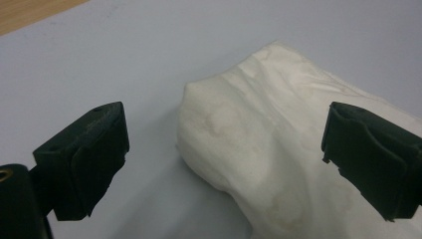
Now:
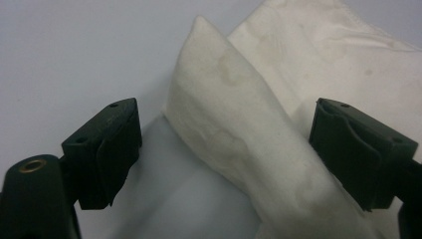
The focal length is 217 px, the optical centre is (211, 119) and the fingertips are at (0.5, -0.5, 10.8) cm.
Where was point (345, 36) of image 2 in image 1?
[311, 82]
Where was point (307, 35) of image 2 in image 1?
[284, 79]
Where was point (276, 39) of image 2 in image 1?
[263, 79]
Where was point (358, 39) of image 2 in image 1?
[320, 84]
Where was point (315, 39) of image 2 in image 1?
[290, 82]
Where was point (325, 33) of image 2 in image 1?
[297, 79]
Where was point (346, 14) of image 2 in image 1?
[311, 66]
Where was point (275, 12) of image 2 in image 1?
[260, 62]
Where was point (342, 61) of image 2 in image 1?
[311, 99]
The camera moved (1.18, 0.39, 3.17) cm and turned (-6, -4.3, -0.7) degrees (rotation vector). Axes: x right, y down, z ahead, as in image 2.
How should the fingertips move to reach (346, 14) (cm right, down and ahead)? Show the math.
Match in image 1: (311, 66)
Lens distortion: small
Without the rotation = (311, 66) rotated by (6, 4.3, 0.7) degrees = (336, 40)
Disparity in y = 40 - 14 = 26 px
Pixels from centre = 40 - 119 = -79 px
Depth = (focal length · move down - pixels from centre · move ahead) / disparity = (217 · 0.39 - (-79) · 3.17) / 26 = (84.63 - (-250.43)) / 26 = 335.06 / 26 = 12.9 cm
Right of the camera ≈ 8.2 cm
Down from the camera ≈ -6.3 cm
Offset = (right, down, depth) - fingertips = (8.2, -6.3, 12.9) - (0.5, -0.5, 10.8) = (7.7, -5.8, 2.1) cm
Between the fingers? no
